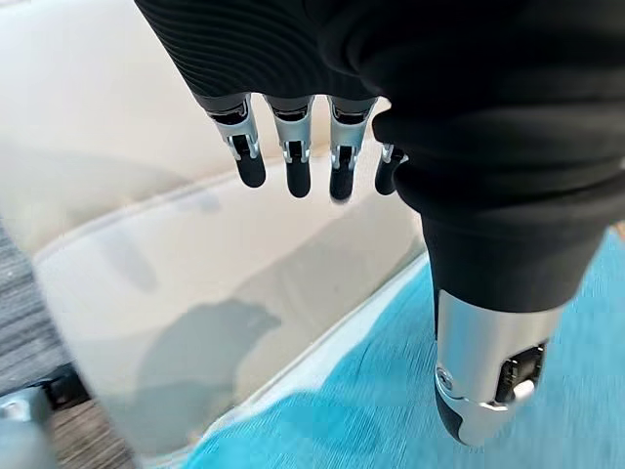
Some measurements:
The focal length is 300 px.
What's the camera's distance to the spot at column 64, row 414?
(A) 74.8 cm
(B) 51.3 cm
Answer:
B
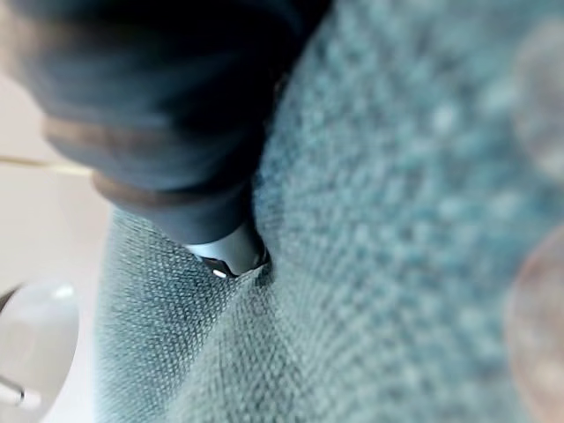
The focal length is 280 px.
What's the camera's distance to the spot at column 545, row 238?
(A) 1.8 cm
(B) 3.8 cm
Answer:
B
